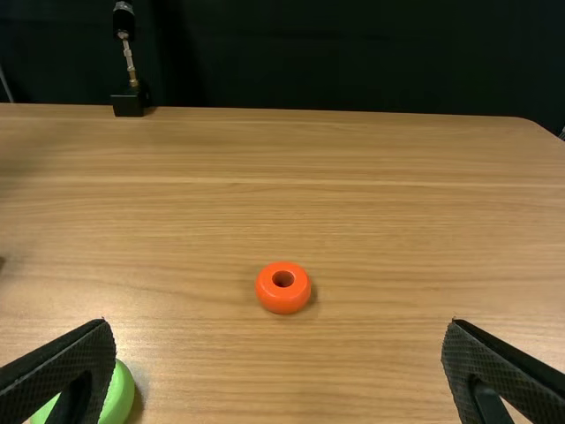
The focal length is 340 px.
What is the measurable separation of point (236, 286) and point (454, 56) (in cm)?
62.7

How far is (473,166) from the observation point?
0.462 metres

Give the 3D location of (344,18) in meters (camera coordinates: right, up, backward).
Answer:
(0.124, 0.354, -0.618)

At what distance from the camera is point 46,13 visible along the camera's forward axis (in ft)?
2.087

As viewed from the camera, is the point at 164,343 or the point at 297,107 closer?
the point at 164,343

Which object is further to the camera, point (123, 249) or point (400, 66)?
point (400, 66)

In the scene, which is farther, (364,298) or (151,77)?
(151,77)

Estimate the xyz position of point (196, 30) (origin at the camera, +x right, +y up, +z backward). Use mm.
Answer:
(-152, 346, -643)

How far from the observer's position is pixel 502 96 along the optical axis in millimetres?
682

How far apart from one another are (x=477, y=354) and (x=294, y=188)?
1.094 ft

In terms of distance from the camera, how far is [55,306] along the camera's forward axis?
26.4 cm

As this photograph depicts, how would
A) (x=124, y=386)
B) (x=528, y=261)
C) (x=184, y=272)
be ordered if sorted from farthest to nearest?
(x=528, y=261), (x=184, y=272), (x=124, y=386)

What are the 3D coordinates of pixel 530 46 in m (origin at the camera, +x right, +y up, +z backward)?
(0.468, 0.309, -0.627)

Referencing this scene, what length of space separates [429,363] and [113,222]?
1.013ft

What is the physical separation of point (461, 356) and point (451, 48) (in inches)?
27.92

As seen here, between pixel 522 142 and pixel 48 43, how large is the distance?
0.872 meters

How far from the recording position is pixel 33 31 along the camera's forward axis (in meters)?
0.655

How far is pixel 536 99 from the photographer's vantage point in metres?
0.680

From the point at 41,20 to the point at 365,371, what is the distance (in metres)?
0.806

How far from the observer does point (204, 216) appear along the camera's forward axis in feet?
1.174

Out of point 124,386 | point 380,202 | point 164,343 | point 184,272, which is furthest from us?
point 380,202

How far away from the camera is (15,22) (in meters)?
0.648

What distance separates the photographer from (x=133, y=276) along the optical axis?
0.292m
